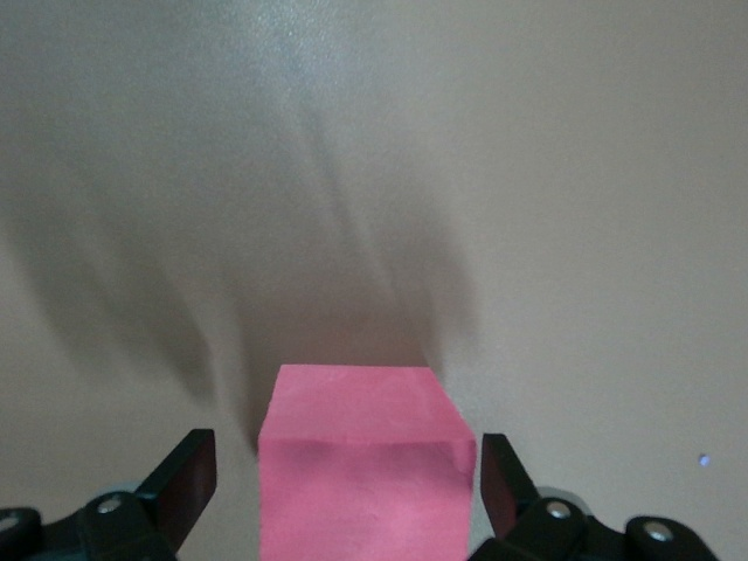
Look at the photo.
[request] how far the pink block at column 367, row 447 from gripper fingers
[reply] 4.8 centimeters
